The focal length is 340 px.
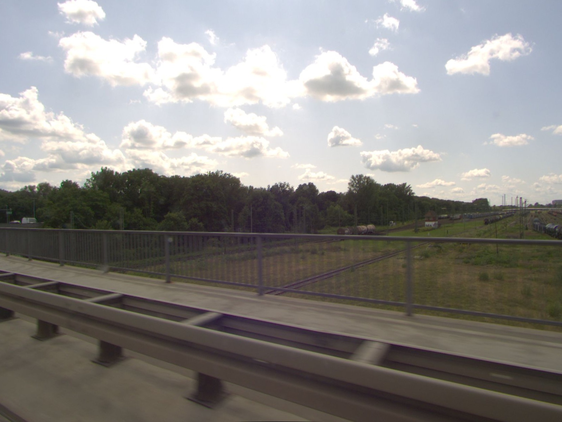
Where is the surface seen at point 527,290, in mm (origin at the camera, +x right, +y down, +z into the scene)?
(29771, 9234, 41909)

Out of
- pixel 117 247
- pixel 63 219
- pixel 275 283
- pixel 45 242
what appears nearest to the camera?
pixel 117 247

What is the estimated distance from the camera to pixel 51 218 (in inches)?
3054

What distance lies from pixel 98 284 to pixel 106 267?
4.55 ft

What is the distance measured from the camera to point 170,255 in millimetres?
6960

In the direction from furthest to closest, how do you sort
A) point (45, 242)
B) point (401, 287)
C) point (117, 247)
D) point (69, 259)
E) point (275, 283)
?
point (275, 283) → point (401, 287) → point (45, 242) → point (69, 259) → point (117, 247)

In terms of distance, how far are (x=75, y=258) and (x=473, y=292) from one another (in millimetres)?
43977

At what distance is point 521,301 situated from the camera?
3699cm

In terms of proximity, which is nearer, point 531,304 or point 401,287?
point 531,304

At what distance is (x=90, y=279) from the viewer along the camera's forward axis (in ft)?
24.8

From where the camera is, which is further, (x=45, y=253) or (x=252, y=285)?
(x=252, y=285)

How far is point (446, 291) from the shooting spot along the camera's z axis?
138ft

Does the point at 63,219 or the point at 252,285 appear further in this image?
the point at 63,219

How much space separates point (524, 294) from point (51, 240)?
46409 millimetres

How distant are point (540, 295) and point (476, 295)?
7129mm

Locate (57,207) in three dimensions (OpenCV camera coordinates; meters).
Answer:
(-51.23, -0.75, 78.47)

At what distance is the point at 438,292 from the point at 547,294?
11.7 m

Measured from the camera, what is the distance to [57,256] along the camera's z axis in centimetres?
977

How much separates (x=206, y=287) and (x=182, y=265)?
134 feet

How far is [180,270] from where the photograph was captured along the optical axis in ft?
22.6

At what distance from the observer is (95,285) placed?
270 inches

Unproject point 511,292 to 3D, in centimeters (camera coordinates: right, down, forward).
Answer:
(2700, 921, 4061)

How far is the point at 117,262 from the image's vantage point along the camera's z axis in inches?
317
